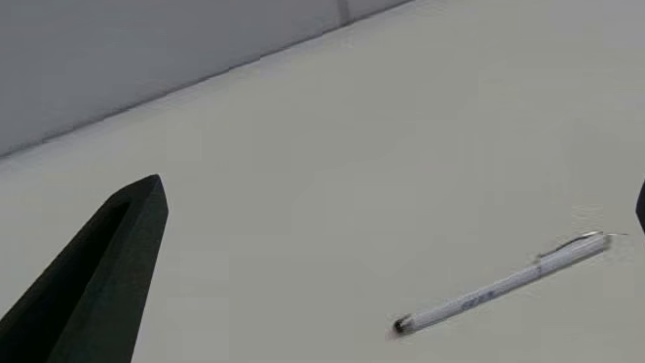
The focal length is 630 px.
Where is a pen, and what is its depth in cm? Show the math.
Location: (500, 285)
Endpoints: (393, 329), (614, 234)
Size in pixels = sqrt((614 - 393)**2 + (329 - 234)**2) = 241 px
True size ~ 14.6 cm
Depth = focal length * true size / size in pixels = 630 * 14.6 / 241 = 38.2 cm
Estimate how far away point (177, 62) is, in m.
0.53
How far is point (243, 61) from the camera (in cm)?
55.2
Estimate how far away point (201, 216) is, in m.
0.45
